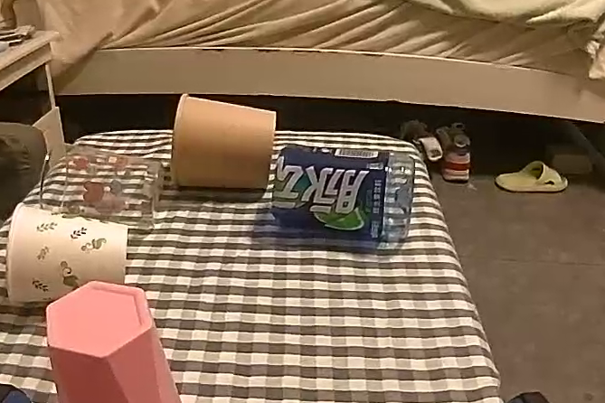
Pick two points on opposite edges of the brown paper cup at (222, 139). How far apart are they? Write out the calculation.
True size ≈ 8.1 cm
Edges: (215, 192), (228, 103)
Size in pixels = √((228 − 215)² + (192 − 103)²) = 90 px
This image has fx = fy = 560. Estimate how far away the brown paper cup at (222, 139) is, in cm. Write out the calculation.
Depth = focal length × true size ÷ size in pixels = 560 × 8.1 ÷ 90 = 50.4 cm
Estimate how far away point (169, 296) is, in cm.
39.3
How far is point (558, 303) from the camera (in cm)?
114.0
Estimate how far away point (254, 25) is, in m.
1.433
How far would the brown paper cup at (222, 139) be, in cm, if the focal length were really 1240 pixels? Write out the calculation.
Depth = focal length × true size ÷ size in pixels = 1240 × 8.1 ÷ 90 = 111.6 cm
